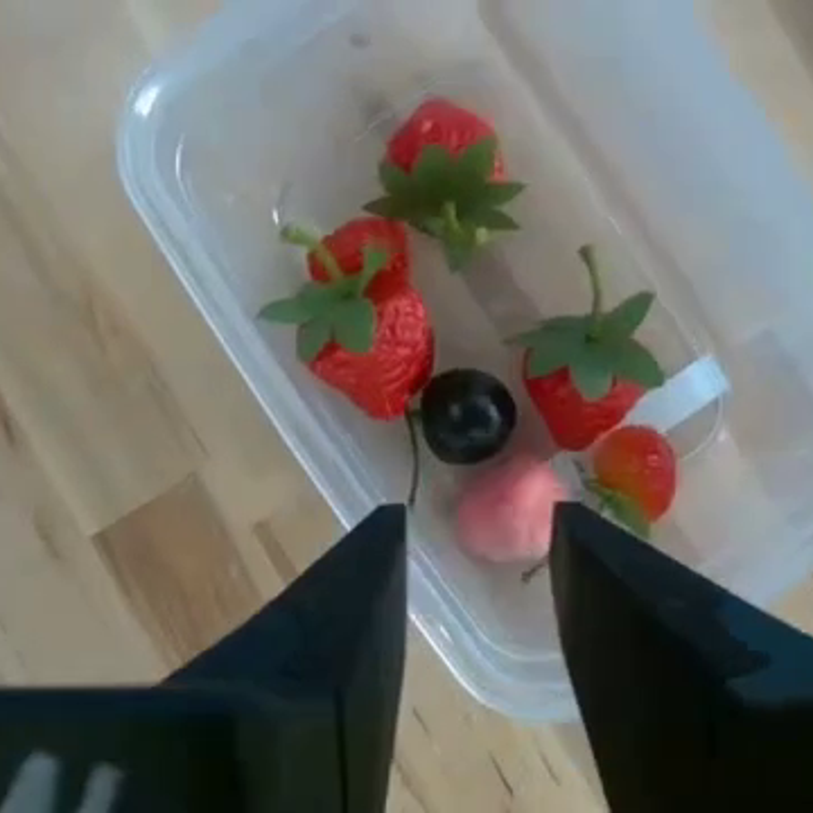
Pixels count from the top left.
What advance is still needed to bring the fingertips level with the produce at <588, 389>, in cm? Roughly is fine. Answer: 8 cm.
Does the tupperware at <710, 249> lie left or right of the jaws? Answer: Right.
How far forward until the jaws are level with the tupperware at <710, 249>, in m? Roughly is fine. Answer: 0.12 m.
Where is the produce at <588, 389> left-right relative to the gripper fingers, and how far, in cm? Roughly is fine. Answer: Right 3 cm.
